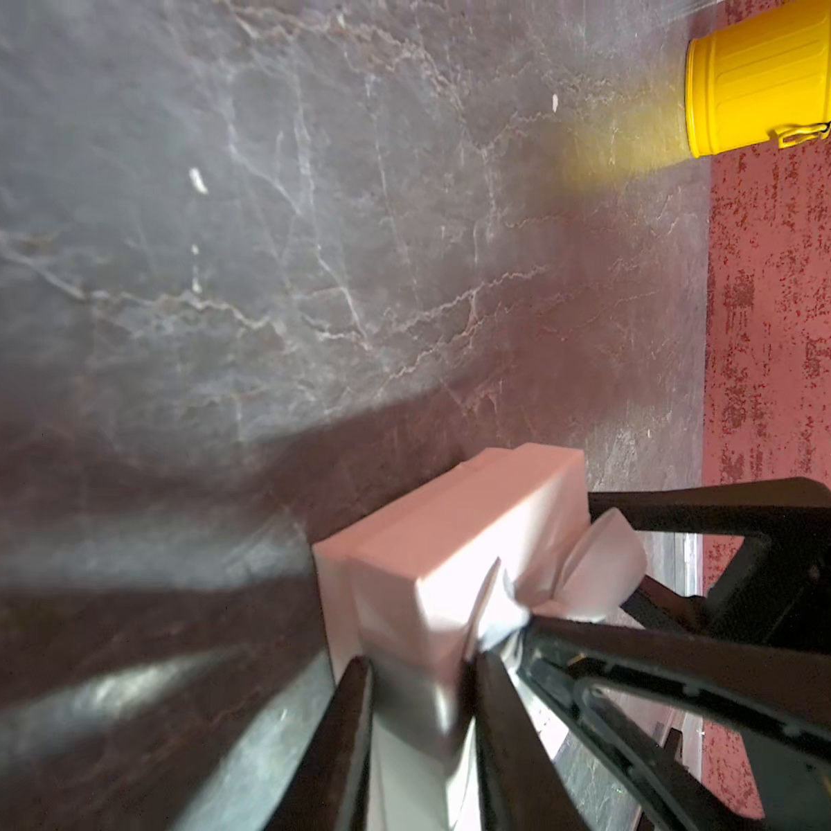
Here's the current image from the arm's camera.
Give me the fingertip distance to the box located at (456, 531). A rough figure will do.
3 centimeters.

